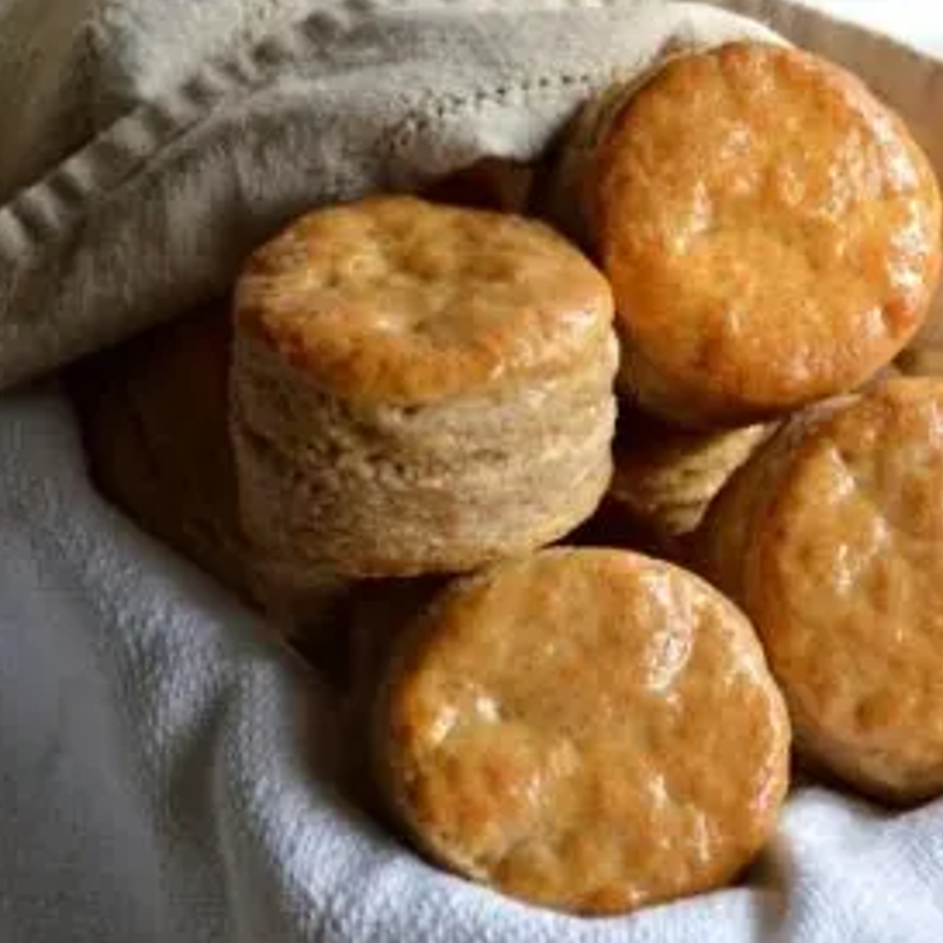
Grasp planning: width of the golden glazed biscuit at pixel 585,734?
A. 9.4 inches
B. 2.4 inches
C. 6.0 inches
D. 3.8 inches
B
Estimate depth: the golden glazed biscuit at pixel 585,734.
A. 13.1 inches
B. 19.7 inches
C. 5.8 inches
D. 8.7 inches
B
